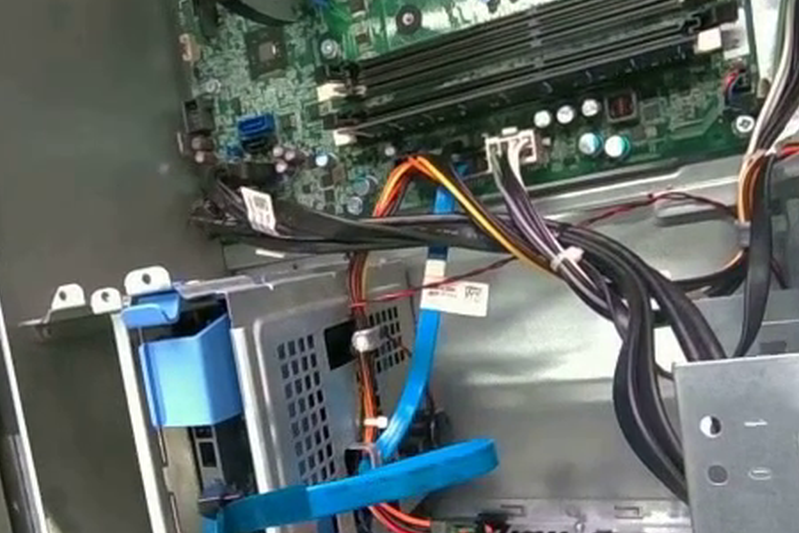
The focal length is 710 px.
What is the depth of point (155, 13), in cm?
34.3
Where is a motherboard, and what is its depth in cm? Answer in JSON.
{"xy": [561, 29], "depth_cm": 27.0}
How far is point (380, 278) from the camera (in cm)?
30.1
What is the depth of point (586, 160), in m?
0.277
